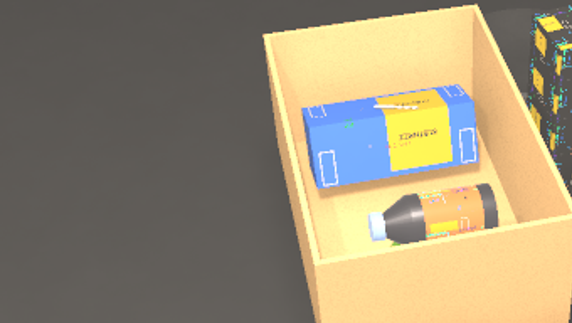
Report the depth value at point (433, 288).
A. 4.87 metres B. 1.07 metres C. 0.50 metres D. 2.29 metres
Answer: B.
What's the spatial distance between point (396, 155) and point (21, 167)?
A. 0.47 metres B. 1.70 metres C. 0.90 metres D. 0.25 metres
Answer: A.
Checking: how far is point (21, 167) from my camera right now?
A. 2.28 metres B. 1.44 metres
Answer: B.
What distance is point (421, 174) from the camera at?
A. 2.24 metres B. 1.35 metres
Answer: B.
Along the viewing direction, how far away is point (396, 155)?
A. 1.31 metres B. 2.82 metres C. 6.09 metres
Answer: A.
